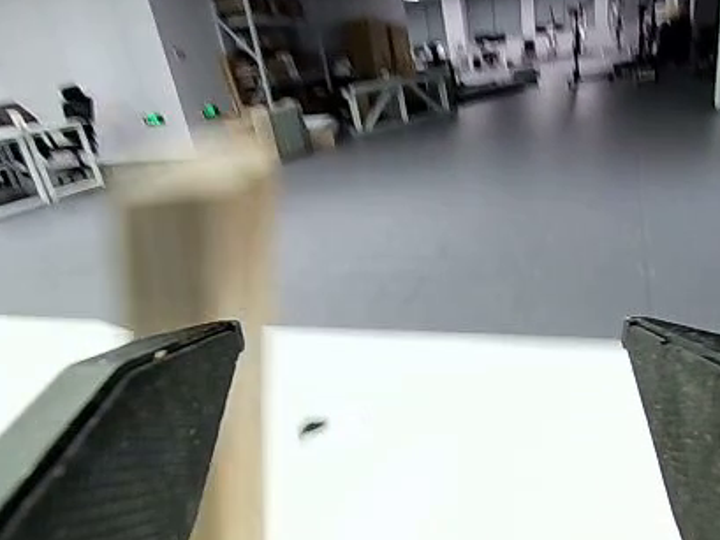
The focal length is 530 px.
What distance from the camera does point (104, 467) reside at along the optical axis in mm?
64

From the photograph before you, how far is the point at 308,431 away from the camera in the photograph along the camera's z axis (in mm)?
411

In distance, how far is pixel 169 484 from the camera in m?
0.077

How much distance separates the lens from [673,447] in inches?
2.97

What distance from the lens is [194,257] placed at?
0.112 meters

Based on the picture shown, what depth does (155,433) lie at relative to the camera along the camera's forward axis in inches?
2.90

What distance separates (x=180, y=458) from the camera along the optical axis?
3.13 inches

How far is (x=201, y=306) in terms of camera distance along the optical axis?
11.3 centimetres
